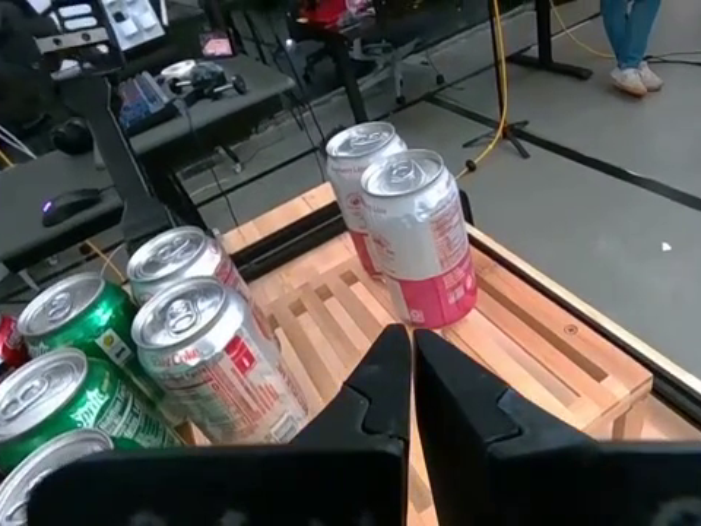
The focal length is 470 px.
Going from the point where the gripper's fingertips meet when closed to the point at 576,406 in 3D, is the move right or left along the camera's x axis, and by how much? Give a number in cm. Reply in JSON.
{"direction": "right", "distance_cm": 12.0}

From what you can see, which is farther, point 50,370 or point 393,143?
point 393,143

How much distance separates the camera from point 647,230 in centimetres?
174.7

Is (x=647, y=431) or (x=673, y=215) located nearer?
(x=647, y=431)

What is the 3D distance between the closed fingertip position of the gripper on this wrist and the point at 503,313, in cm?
25.9

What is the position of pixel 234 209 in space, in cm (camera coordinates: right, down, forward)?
(-68.1, -31.6, 282.5)

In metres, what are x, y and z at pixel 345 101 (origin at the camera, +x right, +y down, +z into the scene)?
(-0.034, -1.206, 3.523)

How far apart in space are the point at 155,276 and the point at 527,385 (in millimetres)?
243

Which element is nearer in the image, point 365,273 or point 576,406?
point 576,406

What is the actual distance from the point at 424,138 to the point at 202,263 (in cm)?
275.0

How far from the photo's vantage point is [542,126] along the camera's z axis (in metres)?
2.571

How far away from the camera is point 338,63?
265.9 cm

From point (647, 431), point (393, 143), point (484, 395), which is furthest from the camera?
point (647, 431)

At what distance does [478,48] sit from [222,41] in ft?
9.593

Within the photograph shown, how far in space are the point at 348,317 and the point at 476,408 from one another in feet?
1.092

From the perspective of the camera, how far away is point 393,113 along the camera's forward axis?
3.289m

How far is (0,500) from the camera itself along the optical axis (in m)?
0.185

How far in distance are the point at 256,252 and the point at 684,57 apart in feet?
10.245

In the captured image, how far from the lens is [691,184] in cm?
185.9

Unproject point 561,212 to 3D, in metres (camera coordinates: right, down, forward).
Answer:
(0.907, -0.217, 1.974)

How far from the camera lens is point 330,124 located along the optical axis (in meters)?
3.271

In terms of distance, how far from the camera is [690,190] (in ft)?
6.037

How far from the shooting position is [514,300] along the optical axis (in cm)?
35.4

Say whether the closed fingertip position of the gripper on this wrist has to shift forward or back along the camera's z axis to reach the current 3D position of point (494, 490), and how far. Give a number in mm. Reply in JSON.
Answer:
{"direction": "back", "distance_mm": 55}

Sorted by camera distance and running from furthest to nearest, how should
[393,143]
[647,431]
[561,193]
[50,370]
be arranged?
[561,193] > [647,431] > [393,143] > [50,370]

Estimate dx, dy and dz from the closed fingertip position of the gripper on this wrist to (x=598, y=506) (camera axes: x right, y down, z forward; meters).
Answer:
(0.002, 0.000, -0.074)

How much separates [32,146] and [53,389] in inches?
106.64
